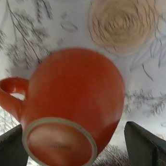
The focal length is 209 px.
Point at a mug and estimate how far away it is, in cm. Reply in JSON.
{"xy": [75, 93], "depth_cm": 10.5}
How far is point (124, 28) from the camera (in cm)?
12.0
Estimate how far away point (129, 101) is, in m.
0.15
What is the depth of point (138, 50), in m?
0.13
